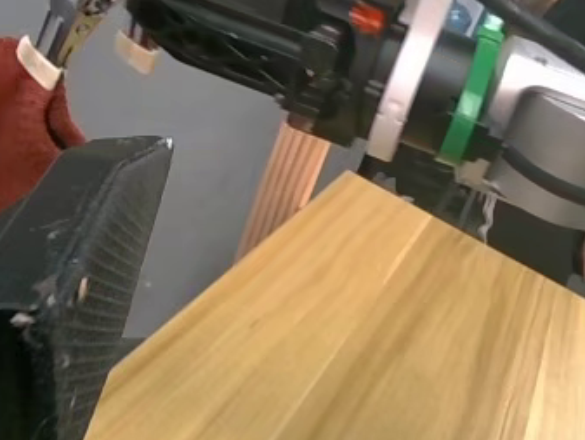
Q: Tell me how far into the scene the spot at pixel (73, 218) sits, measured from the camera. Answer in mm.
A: That's 73 mm.
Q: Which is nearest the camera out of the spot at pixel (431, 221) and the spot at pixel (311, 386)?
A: It's the spot at pixel (311, 386).
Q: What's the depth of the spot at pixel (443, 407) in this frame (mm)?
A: Estimated at 502 mm.
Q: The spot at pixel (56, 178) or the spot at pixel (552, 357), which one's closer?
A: Going with the spot at pixel (56, 178).
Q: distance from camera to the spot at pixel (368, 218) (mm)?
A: It's about 703 mm away.
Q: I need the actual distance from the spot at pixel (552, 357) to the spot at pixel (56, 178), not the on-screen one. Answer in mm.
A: approx 577 mm
